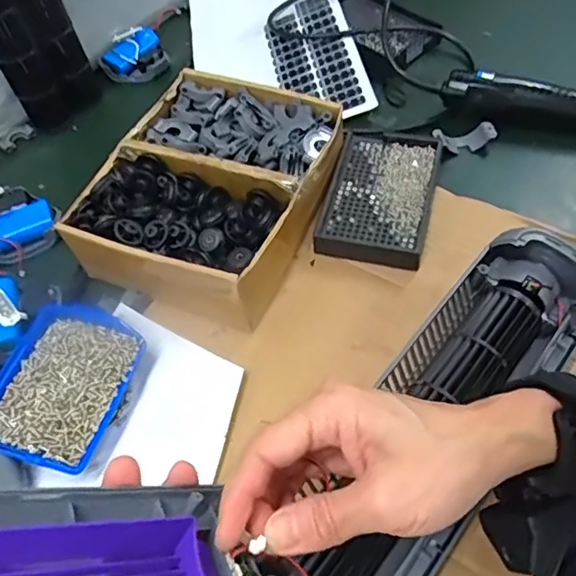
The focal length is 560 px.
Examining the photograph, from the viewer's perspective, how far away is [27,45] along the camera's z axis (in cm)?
53.4

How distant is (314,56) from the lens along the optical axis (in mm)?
608

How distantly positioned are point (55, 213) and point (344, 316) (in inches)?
11.44

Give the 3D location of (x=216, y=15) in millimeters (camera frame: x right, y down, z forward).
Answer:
(-87, -332, 671)

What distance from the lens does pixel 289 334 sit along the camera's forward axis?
1.427 feet

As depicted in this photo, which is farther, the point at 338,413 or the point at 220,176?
the point at 220,176

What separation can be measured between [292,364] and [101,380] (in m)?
0.137

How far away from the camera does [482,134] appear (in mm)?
529

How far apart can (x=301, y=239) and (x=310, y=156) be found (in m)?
0.070

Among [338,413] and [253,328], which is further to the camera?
[253,328]

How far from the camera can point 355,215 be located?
18.94 inches

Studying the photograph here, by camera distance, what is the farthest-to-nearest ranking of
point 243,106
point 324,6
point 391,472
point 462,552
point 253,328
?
point 324,6 > point 243,106 > point 253,328 > point 462,552 > point 391,472

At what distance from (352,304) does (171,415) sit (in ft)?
0.524

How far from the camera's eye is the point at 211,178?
46.6cm

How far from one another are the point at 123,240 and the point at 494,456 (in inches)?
11.87

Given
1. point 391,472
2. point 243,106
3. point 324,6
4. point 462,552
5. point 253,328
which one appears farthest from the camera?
point 324,6

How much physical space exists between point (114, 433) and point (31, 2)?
40.1 centimetres

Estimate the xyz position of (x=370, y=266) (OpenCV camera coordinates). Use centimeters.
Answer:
(6.8, -1.8, 46.5)

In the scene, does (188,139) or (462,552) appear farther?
(188,139)

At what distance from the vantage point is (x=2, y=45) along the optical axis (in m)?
0.523

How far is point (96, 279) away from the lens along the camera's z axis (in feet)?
1.597

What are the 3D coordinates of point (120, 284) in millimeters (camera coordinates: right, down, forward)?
(-142, -3, 475)

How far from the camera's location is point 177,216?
464mm
